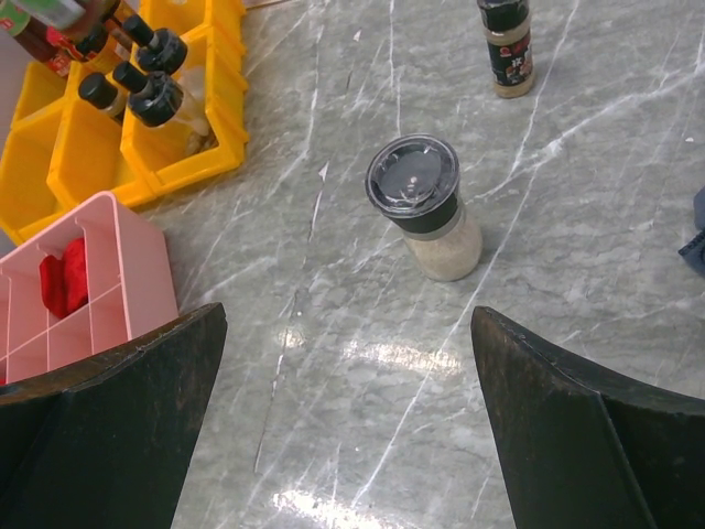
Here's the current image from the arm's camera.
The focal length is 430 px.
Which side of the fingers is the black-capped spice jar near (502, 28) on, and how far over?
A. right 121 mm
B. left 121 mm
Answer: A
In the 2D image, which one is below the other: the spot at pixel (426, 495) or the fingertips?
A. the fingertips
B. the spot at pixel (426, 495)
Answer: B
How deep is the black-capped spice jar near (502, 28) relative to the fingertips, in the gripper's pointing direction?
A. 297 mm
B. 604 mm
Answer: A
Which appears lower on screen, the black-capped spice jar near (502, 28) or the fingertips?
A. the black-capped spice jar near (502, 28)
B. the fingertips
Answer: B
